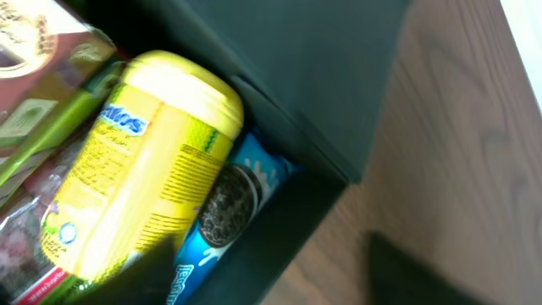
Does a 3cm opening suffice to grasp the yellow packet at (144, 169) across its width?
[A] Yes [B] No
B
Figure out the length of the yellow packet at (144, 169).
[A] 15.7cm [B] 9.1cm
B
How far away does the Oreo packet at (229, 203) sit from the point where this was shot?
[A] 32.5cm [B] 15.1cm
B
